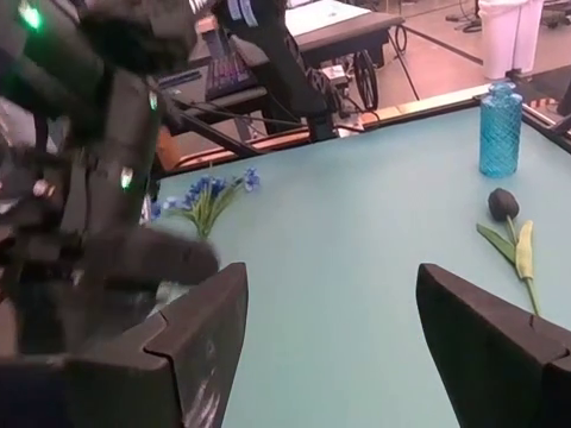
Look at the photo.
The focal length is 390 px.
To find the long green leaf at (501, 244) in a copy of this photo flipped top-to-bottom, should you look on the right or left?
Right
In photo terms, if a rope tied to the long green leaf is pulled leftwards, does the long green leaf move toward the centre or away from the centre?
Toward the centre
